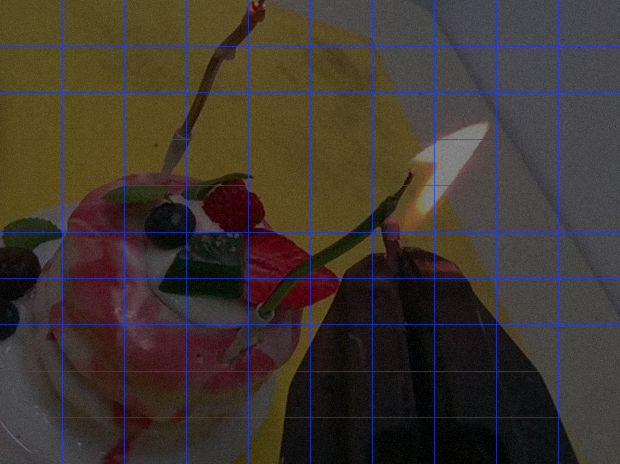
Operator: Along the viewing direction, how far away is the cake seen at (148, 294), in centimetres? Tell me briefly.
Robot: It's roughly 15.0 centimetres from the lens.
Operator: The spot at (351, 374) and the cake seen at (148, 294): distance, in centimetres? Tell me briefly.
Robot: Estimated: 10.0 centimetres.
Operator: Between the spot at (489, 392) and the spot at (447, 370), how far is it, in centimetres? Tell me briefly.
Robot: The distance is about 0.6 centimetres.
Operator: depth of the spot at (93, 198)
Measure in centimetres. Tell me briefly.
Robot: Maybe 16.9 centimetres.
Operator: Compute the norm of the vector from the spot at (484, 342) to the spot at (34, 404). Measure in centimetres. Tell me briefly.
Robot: Straight line: 15.5 centimetres.
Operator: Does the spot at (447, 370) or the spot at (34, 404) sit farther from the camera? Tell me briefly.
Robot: I'd go with the spot at (34, 404).
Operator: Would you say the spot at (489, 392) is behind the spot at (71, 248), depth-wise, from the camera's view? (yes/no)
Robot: no
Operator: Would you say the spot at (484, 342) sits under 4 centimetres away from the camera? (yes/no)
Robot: no
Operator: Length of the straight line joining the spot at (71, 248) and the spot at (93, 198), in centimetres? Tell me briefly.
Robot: It comes to 2.0 centimetres.
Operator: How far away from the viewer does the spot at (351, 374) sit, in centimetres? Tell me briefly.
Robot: It's roughly 6.4 centimetres from the lens.
